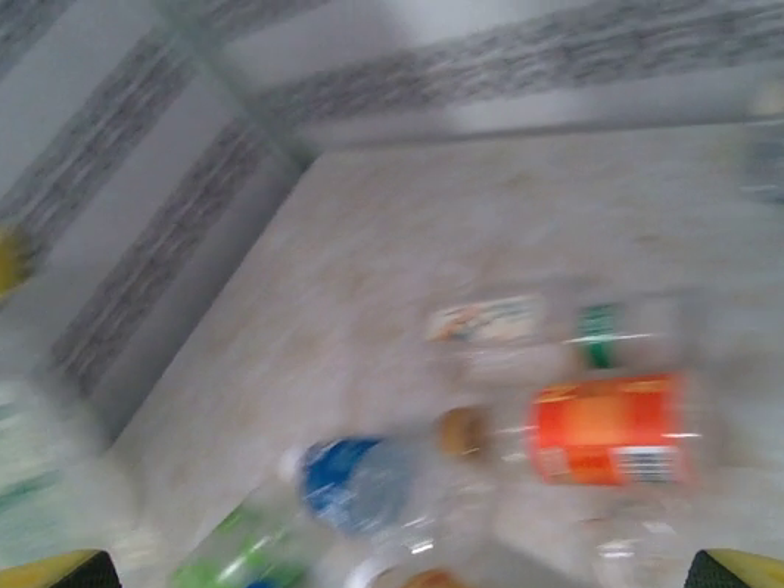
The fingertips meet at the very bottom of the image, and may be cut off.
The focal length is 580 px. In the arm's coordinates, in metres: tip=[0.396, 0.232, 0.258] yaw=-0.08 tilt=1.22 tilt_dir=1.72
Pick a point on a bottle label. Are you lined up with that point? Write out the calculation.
Bottle label: pixel (602, 434)
Spot straight below the gripper: below the image
Offset right in the image ≈ 0.004 m
Offset up in the image ≈ 0.125 m
Image right, in the arm's axes = (cos(yaw), sin(yaw)) = (cos(-0.08), sin(-0.08)) = (0.997, -0.080)
Image up, in the arm's axes = (-sin(yaw), cos(yaw)) = (0.080, 0.997)
Move = offset right * image right + offset up * image up = 0.004 * (0.997, -0.080) + 0.125 * (0.080, 0.997) = (0.014, 0.124) m
Target = tip + move = (0.396, 0.232) + (0.014, 0.124) = (0.410, 0.356) m
Distance to move = sqrt(0.014^2 + 0.124^2) = 0.125 m
Lined up (within 0.02 m)? 0.125 >= 0.02, so no
